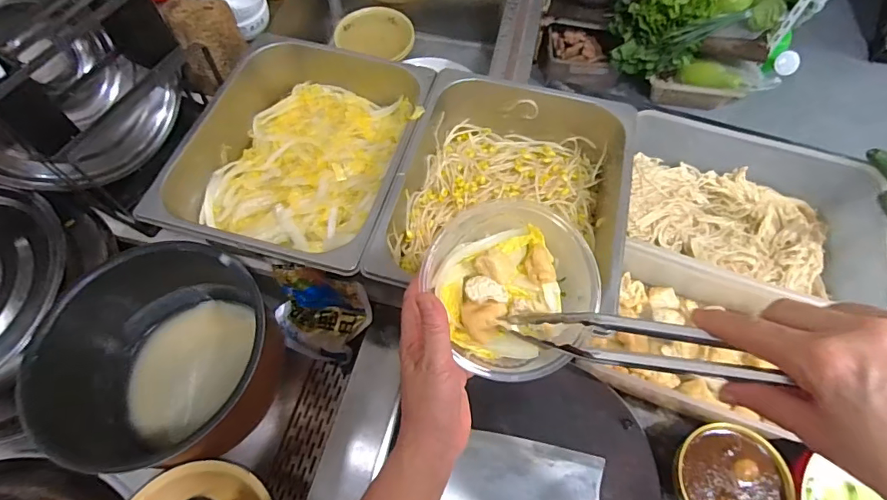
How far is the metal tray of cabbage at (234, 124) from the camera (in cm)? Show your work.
Edges: (322, 44), (243, 249)
True span ≈ 28.1 cm
Span in pixels = √((322 - 243)² + (249 - 44)²) = 220 px
Focal length ≈ 470 px
Distance = focal length × true span / span in pixels = 470 × 28.1 / 220 = 60.0 cm
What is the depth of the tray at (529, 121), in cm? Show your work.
Edges: (367, 242), (622, 274)
True span ≈ 31.3 cm
Span in pixels = √((622 - 367)² + (274 - 242)²) = 257 px
Distance = focal length × true span / span in pixels = 470 × 31.3 / 257 = 57.2 cm
